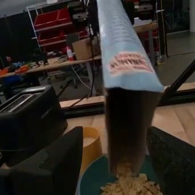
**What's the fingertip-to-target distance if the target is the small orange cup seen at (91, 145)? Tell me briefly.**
271 mm away.

